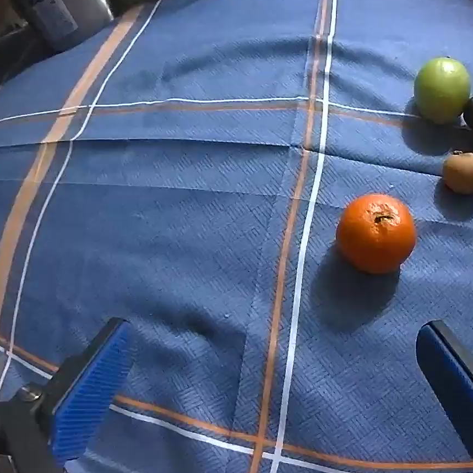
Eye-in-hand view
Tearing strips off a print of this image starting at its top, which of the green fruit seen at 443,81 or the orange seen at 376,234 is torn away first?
The green fruit
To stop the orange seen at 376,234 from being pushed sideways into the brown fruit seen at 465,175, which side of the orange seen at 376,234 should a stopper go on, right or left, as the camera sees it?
Right
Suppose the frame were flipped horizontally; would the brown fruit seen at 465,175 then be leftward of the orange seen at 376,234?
Yes
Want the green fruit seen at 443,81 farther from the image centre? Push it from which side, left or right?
Left
